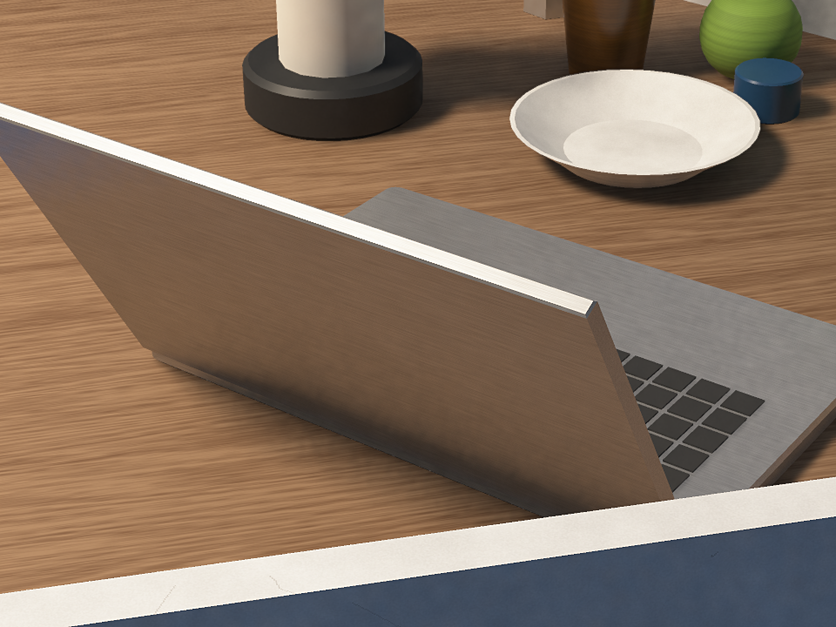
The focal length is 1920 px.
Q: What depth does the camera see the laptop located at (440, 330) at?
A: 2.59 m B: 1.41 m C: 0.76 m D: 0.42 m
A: C
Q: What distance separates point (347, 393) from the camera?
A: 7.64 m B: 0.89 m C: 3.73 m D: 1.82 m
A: B
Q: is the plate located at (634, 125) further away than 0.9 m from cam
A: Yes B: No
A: A
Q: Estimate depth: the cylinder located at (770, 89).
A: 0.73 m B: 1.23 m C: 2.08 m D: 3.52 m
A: B
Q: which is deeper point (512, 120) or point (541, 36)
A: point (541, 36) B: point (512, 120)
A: A
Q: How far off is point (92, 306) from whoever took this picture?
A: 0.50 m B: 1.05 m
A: B
